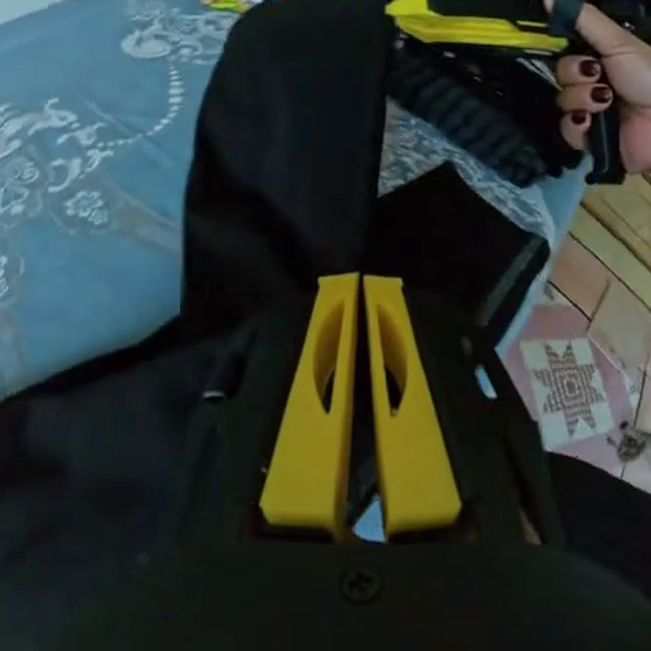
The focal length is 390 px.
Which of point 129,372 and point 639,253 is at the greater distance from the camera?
Point 639,253
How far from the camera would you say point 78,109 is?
49.4 cm
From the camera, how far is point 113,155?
46.9 cm
